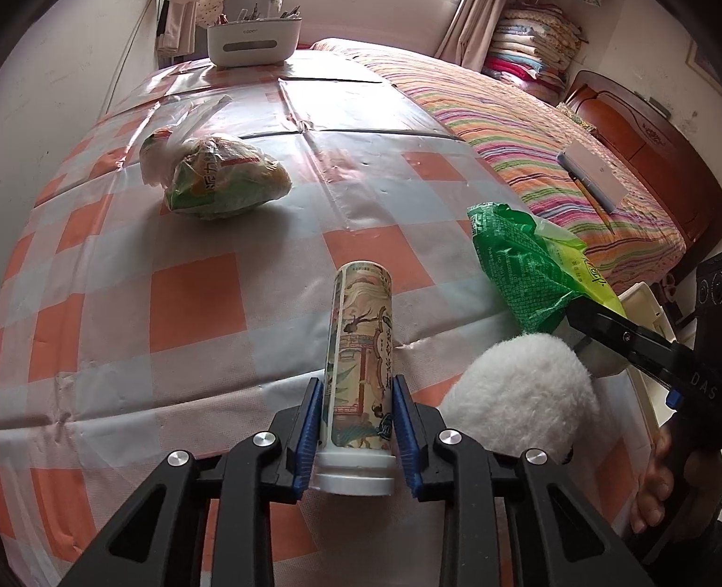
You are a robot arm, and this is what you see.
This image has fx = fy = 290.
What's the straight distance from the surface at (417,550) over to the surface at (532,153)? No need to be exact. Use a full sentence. Between the surface at (417,550) and the surface at (532,153), the distance is 540 millimetres.
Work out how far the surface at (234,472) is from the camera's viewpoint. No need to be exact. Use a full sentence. The range from the camera to the surface at (234,472) is 59 millimetres.
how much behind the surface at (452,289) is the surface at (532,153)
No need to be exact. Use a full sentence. Behind the surface at (452,289), at a greater camera distance, sits the surface at (532,153), by 212 millimetres.
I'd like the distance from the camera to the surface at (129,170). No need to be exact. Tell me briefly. The surface at (129,170) is at a depth of 196 millimetres.
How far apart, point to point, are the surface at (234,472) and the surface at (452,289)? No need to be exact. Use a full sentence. The surface at (234,472) and the surface at (452,289) are 157 millimetres apart.
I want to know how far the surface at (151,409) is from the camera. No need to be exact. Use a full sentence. In this image, the depth of the surface at (151,409) is roughly 102 millimetres.
